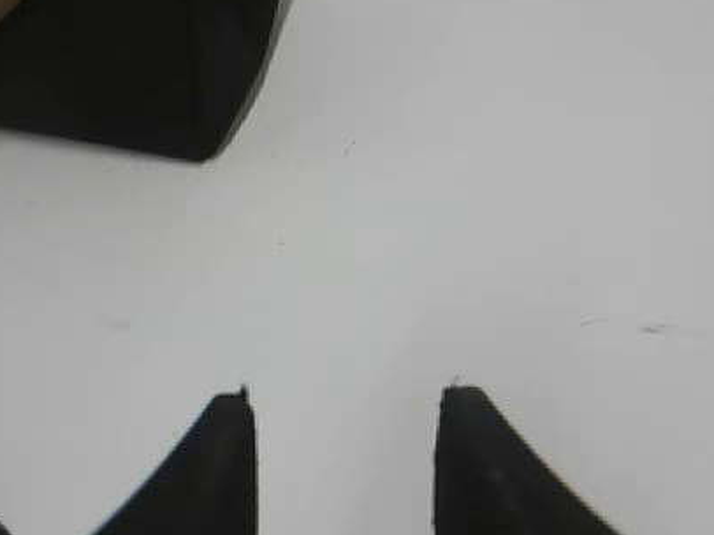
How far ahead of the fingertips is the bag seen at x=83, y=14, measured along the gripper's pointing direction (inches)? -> 11.2in.
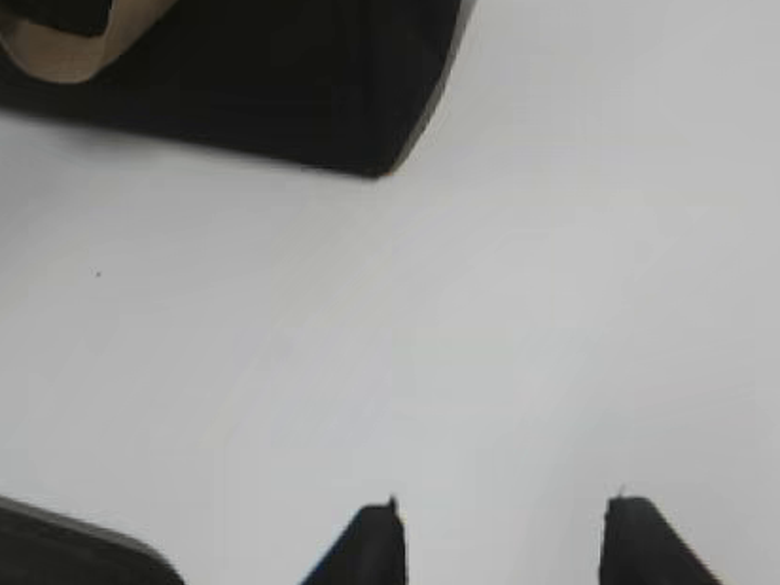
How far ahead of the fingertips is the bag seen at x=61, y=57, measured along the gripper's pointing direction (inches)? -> 12.0in.
